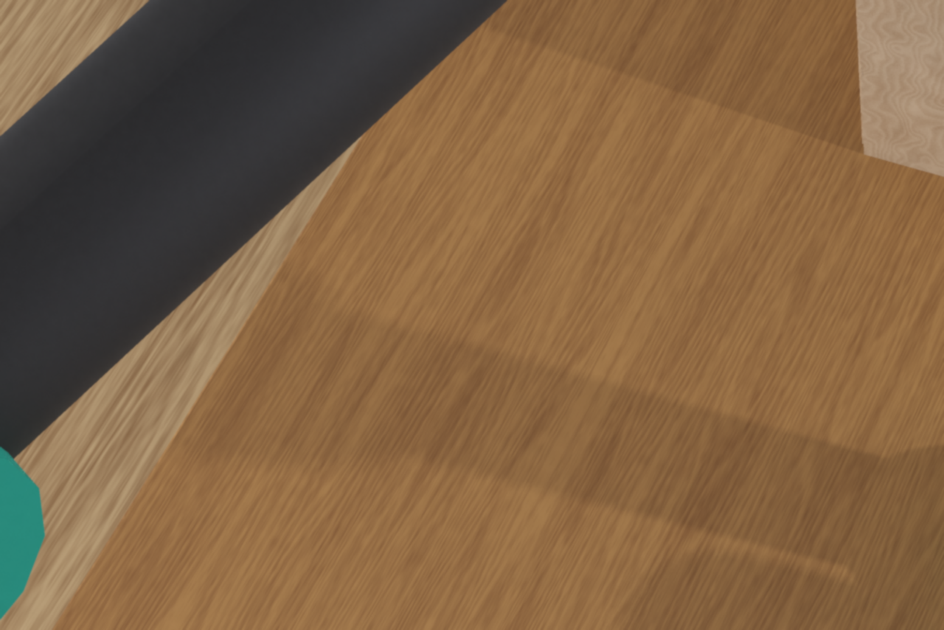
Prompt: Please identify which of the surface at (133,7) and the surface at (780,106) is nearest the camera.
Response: The surface at (780,106)

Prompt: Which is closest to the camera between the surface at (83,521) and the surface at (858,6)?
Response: The surface at (858,6)

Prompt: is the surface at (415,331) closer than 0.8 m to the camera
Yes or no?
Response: No

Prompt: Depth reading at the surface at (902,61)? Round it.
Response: Around 1.3 m

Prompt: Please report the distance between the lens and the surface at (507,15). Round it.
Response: Around 1.4 m

